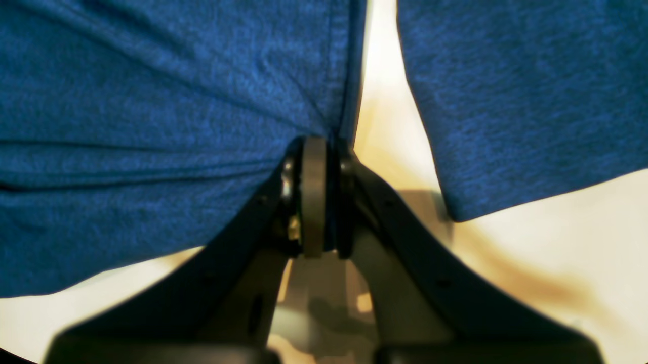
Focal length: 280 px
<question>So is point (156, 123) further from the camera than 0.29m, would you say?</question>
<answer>no</answer>
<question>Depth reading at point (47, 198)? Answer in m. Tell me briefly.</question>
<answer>Roughly 0.131m from the viewpoint.</answer>
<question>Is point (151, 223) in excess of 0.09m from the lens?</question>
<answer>yes</answer>
